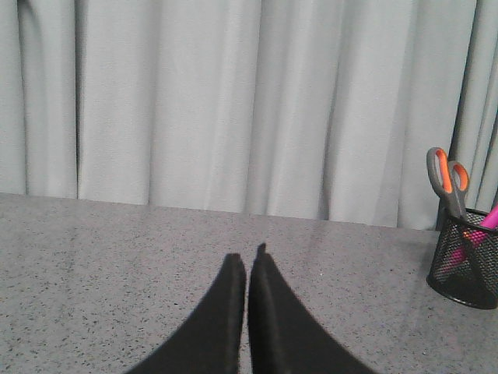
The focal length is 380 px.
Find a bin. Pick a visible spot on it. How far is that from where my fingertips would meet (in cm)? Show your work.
Where the fingertips would meet: pixel (248, 280), depth ~ 11.6 cm
Bin: pixel (466, 259), depth ~ 44.7 cm
Forward = object depth - fingertip depth = 44.7 - 11.6 = 33.1 cm
Right of the fingertips ~ 25.1 cm
Down from the fingertips ~ 6.9 cm
Distance = sqrt(forward**2 + right**2 + down**2) = sqrt(33.1**2 + 25.1**2 + 6.9**2) = 42.1 cm
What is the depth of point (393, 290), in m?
0.46
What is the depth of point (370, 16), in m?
0.61
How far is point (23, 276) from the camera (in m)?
0.38
